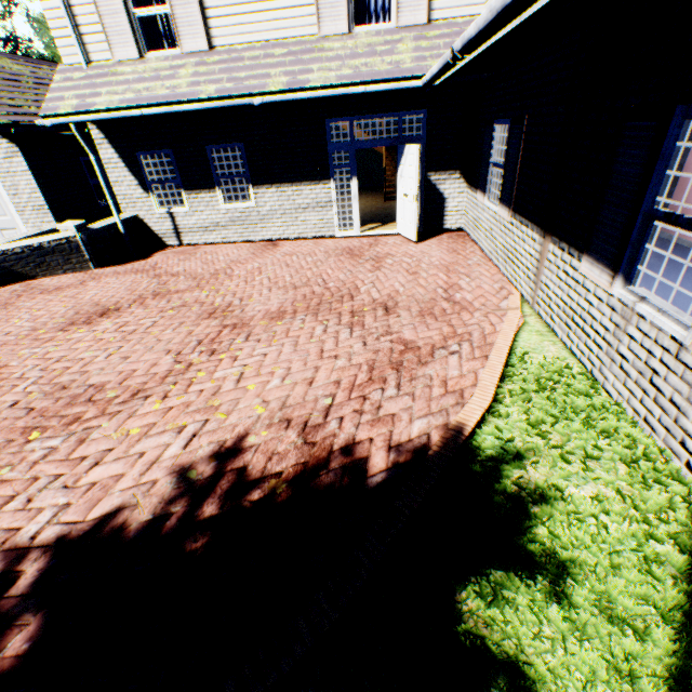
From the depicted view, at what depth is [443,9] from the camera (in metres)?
7.53

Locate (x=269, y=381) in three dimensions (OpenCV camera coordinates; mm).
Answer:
(-911, 420, 4137)

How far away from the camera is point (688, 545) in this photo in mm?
2346

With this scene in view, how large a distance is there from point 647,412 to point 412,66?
25.6ft

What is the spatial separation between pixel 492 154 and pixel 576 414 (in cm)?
607

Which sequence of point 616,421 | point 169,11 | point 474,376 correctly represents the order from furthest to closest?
1. point 169,11
2. point 474,376
3. point 616,421

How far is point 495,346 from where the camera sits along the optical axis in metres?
4.53

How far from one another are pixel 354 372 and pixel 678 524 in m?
3.03

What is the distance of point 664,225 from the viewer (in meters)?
7.79

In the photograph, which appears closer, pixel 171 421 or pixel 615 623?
pixel 615 623

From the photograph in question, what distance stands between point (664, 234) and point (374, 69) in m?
7.37

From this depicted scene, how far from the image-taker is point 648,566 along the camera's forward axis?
2215 millimetres

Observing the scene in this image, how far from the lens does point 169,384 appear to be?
4.18 metres

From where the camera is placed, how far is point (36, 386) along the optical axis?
4262 millimetres

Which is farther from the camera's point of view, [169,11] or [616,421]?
[169,11]

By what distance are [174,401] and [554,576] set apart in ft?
12.3

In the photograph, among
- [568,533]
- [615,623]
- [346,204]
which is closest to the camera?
[615,623]

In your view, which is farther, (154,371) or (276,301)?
(276,301)

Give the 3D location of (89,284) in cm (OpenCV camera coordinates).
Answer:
(-566, -135, 762)

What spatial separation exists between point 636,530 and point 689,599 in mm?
439

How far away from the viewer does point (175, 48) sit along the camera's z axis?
857 centimetres

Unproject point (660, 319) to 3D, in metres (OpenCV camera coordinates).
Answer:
(2.68, -0.23, 2.95)

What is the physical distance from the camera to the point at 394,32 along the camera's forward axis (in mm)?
7676
